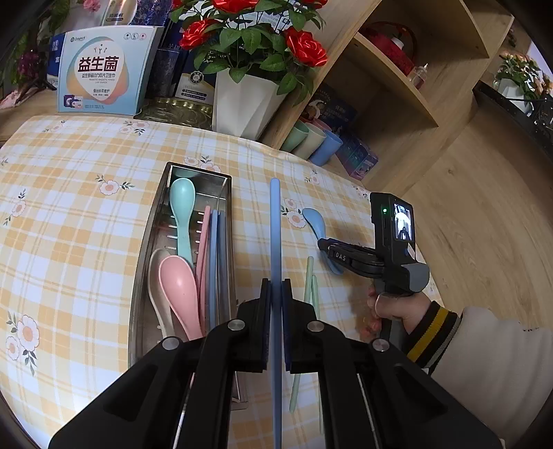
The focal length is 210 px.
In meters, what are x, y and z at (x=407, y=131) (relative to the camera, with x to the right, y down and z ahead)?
(0.449, -0.331, 0.563)

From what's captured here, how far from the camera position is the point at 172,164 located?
25.8 centimetres

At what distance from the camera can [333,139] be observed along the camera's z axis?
1.823 feet

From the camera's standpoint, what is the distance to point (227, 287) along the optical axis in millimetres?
198

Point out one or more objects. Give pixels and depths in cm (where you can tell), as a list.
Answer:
- mint spoon (183, 211): 25.4 cm
- pink spoon (178, 286): 19.3 cm
- steel utensil tray (146, 248): 17.8 cm
- long blue chopstick (275, 221): 13.8 cm
- blue-and-white box (100, 72)

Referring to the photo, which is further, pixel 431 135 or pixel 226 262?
pixel 431 135

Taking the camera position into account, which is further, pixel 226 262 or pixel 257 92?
pixel 257 92

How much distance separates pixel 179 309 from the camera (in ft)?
0.597

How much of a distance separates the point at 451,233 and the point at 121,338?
2.668 feet

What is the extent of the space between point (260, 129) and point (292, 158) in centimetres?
10.5

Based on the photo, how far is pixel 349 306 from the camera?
307 millimetres

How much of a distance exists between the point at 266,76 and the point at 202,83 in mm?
325

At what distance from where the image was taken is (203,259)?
230 millimetres

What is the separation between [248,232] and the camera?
0.304 m

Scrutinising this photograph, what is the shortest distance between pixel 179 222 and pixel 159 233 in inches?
1.15

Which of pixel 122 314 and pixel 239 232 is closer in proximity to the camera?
pixel 122 314

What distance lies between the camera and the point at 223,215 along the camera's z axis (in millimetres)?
260

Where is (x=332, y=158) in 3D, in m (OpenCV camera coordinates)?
(0.214, -0.265, 0.746)
